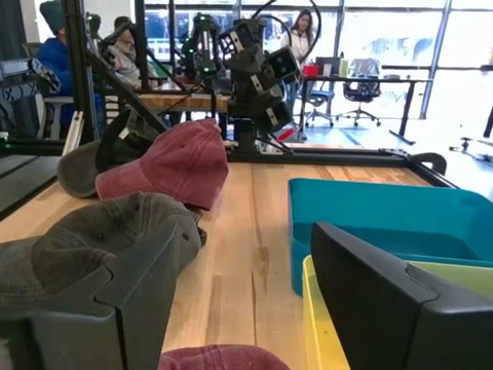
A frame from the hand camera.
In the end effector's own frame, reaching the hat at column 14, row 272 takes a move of 201 mm to the left, 128 mm down and 163 mm forward.
